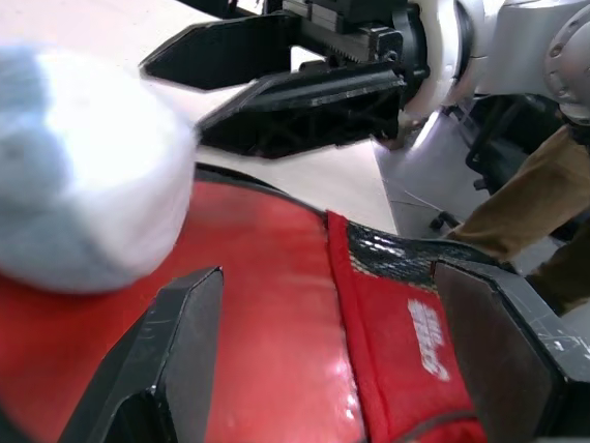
- nearer of the surface at 180,298 and the surface at 349,411: the surface at 180,298
- the surface at 157,425 observed depth: 6.1cm
- the surface at 305,116 to the surface at 349,411 dist: 11.1cm
- the surface at 536,316/the surface at 244,311 farther from lens: the surface at 244,311
- the surface at 404,69 depth: 15.6cm
- the surface at 305,116 camera depth: 13.9cm
